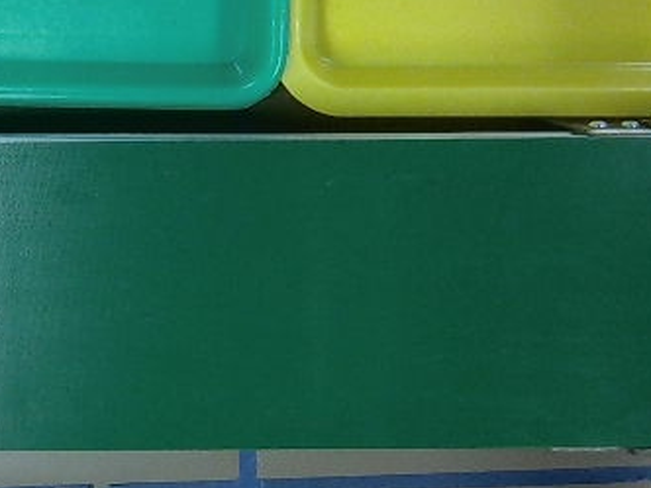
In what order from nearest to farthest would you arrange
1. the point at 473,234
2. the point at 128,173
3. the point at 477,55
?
the point at 128,173
the point at 473,234
the point at 477,55

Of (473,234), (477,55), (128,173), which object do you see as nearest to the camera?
(128,173)

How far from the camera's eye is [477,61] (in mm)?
478

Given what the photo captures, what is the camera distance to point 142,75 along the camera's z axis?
1.458 ft

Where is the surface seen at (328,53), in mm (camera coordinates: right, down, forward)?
(1, -97, 465)

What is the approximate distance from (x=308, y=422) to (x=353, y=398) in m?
0.024

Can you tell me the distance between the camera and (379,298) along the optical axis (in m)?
0.432

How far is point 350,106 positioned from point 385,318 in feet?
0.339

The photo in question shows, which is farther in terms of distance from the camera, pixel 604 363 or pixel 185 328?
pixel 604 363

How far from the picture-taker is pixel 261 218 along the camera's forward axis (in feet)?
1.366

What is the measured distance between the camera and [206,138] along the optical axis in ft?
1.330

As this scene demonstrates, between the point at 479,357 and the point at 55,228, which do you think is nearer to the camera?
the point at 55,228

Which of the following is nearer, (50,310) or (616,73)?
(50,310)

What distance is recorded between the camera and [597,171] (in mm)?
430

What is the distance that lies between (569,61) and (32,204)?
280mm

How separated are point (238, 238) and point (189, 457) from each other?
0.158 metres

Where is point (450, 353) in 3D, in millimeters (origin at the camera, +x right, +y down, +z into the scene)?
(58, 52, 442)

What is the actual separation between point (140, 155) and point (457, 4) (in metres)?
0.183

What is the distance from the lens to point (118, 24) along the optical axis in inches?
17.62

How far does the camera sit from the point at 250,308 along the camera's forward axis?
0.425 metres

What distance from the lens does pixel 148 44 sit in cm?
45.1

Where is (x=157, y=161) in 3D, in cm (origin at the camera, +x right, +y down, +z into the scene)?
(-7.5, -3.7, 40.4)
